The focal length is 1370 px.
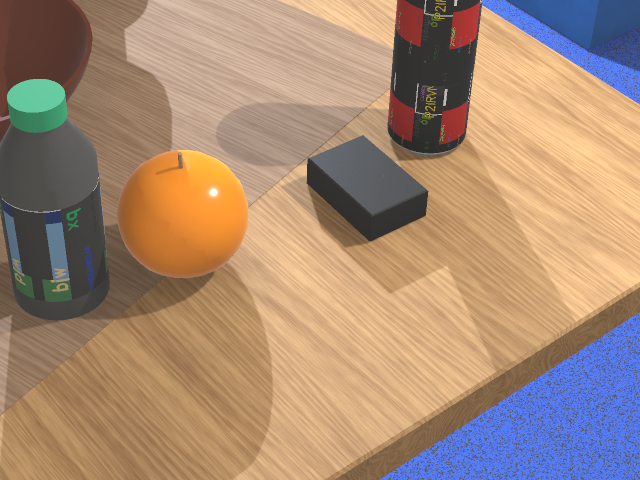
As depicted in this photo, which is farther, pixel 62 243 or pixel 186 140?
pixel 186 140

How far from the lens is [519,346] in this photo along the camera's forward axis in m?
0.785

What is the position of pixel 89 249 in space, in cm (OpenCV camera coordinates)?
(-12.9, 0.5, 76.7)

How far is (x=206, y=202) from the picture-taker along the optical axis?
77.4 cm

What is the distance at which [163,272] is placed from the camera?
0.794 metres

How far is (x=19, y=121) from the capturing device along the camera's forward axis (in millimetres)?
712

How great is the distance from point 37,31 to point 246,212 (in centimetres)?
25.8

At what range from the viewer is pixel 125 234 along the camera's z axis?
79.0 cm

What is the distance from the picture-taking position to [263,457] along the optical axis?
720 millimetres

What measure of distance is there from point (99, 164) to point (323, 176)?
150 millimetres

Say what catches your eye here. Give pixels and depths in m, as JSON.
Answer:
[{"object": "bottle", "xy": [51, 206], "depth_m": 0.733}]

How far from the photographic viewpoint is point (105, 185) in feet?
2.888

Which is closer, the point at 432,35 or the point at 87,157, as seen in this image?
the point at 87,157

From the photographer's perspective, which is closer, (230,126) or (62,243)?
(62,243)

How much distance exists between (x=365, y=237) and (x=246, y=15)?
262 millimetres

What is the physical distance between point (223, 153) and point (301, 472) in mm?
269

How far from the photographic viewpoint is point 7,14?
0.969 m

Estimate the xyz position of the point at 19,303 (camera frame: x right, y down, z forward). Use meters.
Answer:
(-0.174, 0.037, 0.795)
